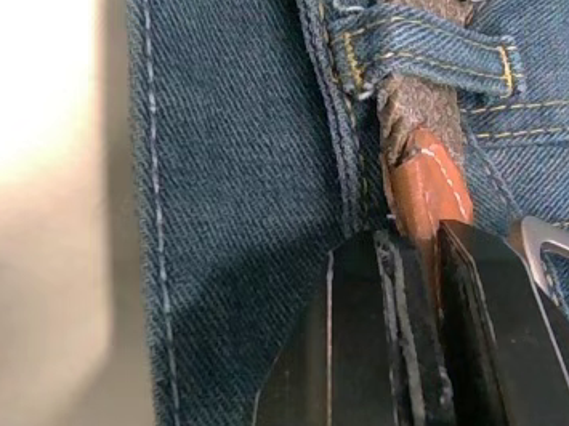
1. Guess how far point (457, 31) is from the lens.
0.110 m, roughly.
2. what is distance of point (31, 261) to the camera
Depth: 0.103 m.
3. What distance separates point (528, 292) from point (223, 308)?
approx 0.046 m
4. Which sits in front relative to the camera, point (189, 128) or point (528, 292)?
The nearer one is point (528, 292).
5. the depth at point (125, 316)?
Close to 0.103 m.
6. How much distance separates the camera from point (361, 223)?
Its depth is about 0.102 m.
